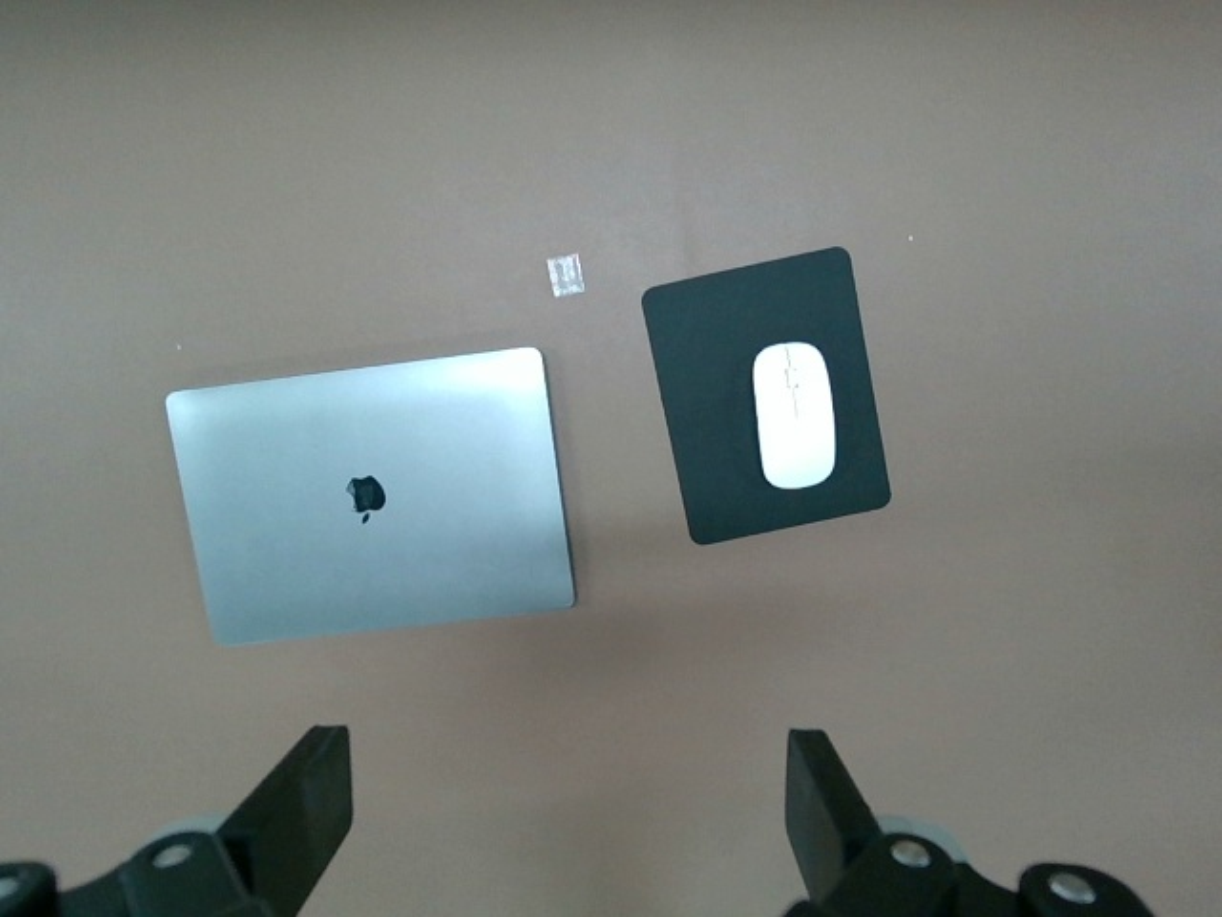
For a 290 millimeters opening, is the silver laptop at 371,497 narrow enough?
Yes
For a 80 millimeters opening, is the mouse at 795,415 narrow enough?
Yes
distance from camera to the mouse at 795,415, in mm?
567 millimeters
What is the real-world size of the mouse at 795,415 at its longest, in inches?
4.5 inches
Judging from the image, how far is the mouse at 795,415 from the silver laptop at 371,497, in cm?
33.8 centimeters
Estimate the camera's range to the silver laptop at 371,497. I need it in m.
0.587 meters
